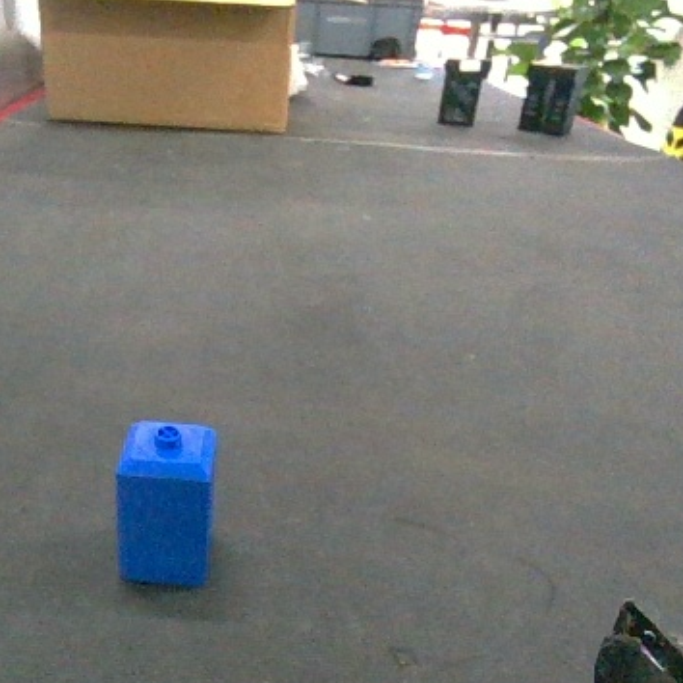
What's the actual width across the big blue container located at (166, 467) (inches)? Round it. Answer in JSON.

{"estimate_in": 2}

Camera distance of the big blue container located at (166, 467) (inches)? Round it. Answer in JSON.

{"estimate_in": 14}

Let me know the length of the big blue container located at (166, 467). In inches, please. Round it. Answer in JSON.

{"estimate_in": 3}

